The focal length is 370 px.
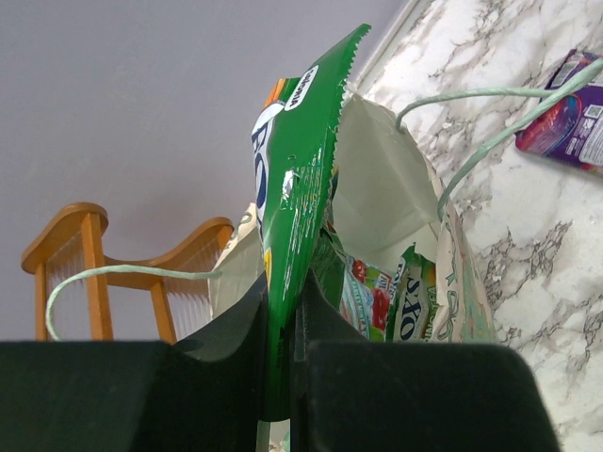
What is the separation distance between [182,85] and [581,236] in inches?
18.15

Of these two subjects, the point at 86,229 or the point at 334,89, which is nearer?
the point at 334,89

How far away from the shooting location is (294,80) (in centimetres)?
14.3

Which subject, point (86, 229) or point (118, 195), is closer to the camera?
point (86, 229)

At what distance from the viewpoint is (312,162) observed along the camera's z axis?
0.360ft

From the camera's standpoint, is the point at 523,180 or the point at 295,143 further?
the point at 523,180

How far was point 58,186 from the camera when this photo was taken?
403 millimetres

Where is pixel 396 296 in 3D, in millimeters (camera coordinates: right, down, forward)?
(85, 61, 345)

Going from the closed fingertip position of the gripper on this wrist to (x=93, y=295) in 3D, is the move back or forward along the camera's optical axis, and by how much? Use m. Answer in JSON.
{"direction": "forward", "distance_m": 0.144}

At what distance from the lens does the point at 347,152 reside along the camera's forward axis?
30.8 cm

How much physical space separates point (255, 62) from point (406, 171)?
0.260 meters

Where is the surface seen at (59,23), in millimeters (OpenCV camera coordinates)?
(-222, -188, 330)

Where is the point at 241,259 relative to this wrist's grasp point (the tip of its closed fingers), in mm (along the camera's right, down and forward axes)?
(-45, 5, 155)

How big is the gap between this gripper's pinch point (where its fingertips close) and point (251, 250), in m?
0.164

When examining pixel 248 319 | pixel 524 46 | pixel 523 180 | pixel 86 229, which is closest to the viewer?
pixel 248 319

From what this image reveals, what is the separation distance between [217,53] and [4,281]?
360 millimetres

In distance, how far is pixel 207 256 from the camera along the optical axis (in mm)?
458

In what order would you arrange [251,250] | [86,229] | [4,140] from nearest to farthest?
[251,250] < [86,229] < [4,140]

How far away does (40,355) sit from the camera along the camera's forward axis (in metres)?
0.033

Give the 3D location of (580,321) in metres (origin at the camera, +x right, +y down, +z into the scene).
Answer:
(0.266, 0.088, 0.353)

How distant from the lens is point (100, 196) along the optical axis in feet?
1.433

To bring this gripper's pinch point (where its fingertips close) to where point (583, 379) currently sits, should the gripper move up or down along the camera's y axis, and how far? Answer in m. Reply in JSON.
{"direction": "down", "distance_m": 0.121}

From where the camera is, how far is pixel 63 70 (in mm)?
350

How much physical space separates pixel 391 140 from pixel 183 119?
27.4 centimetres

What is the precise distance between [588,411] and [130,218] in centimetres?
53.7

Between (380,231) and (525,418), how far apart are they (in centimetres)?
38.5

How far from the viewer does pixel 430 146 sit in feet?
1.586
